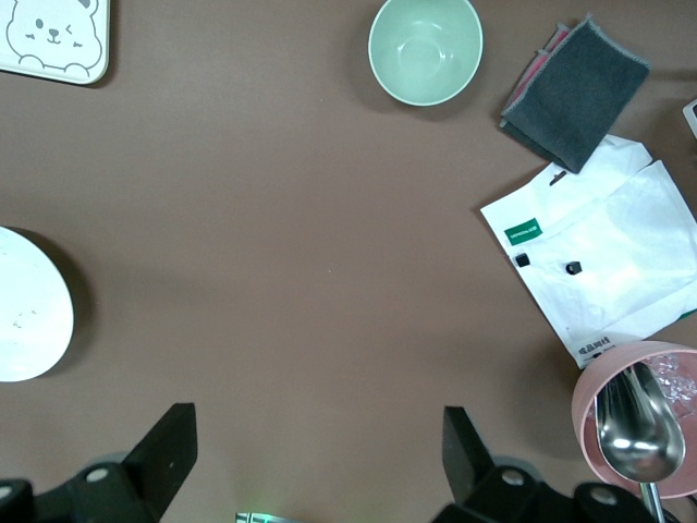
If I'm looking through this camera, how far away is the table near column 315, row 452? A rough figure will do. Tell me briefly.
624 mm from the camera.
